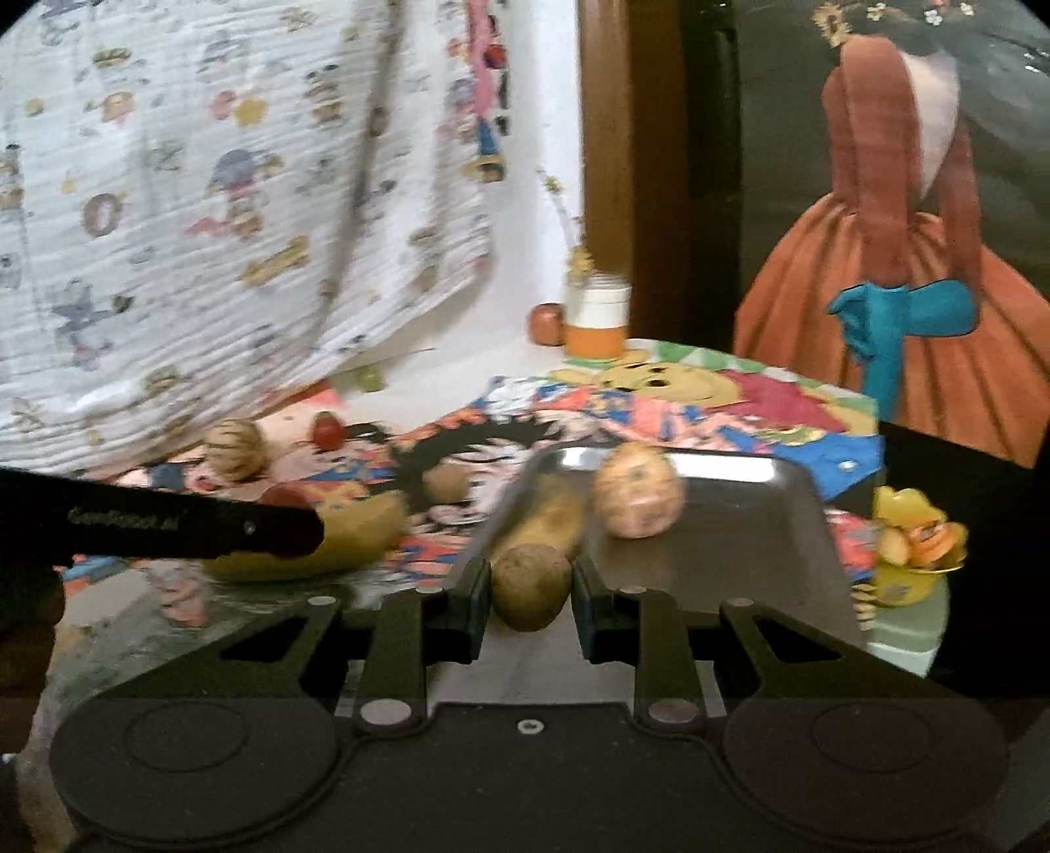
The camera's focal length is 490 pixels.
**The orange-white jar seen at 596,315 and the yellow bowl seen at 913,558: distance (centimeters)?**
It comes to 51.8 centimeters.

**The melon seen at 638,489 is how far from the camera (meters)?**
Its depth is about 0.256 meters.

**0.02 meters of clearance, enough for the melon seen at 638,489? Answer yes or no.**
No.

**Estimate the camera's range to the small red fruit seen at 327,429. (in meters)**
Roughly 0.386 meters.

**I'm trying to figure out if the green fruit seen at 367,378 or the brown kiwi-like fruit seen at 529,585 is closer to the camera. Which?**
The brown kiwi-like fruit is the nearer one.

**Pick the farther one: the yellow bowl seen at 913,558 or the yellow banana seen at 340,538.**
The more distant is the yellow bowl.

